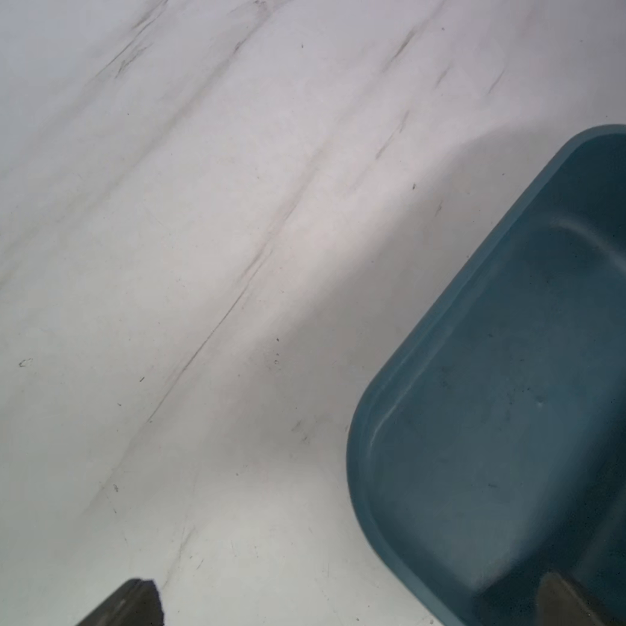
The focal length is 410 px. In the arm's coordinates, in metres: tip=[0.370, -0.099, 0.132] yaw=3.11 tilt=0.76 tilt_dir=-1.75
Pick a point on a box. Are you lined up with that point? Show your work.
Box: pixel (601, 407)
Spot straight below the gripper: (304, 536)
Error right in the picture ≈ 0.175 m
Error up in the picture ≈ 0.066 m
Picture right, in the arm's axes = (cos(yaw), sin(yaw)) = (cos(3.11), sin(3.11)) = (-1.000, 0.032)
Picture up, in the arm's axes = (-sin(yaw), cos(yaw)) = (-0.032, -1.000)
Move = error right · picture right + error up · picture up = 0.175 · (-1.000, 0.032) + 0.066 · (-0.032, -1.000) = (-0.177, -0.060) m
Target = tip + move = (0.370, -0.099) + (-0.177, -0.060) = (0.193, -0.159) m
Length of the move = √((-0.177)² + (-0.060)²) = 0.187 m
Lined up (within 0.02 m)? 0.187 ≥ 0.02, so no
